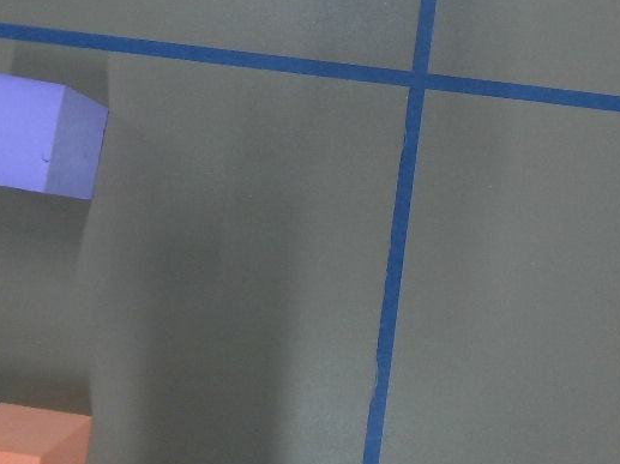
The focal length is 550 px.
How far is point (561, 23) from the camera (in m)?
0.36
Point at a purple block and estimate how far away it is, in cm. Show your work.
Pixel: (19, 132)
Edges: (14, 187), (33, 81)
Span in pixels = √((33 - 14)² + (187 - 81)²) = 108 px
Real span ≈ 5.9 cm
Depth = focal length · real span / span in pixels = 550 · 5.9 / 108 = 30.0 cm
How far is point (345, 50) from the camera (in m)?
0.36
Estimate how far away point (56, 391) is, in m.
0.35
